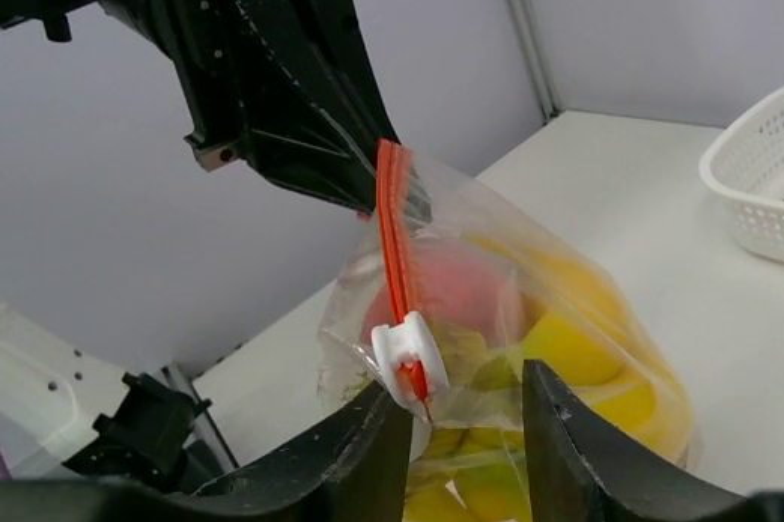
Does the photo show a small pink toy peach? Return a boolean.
True
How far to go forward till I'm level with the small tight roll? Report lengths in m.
I don't see a small tight roll.
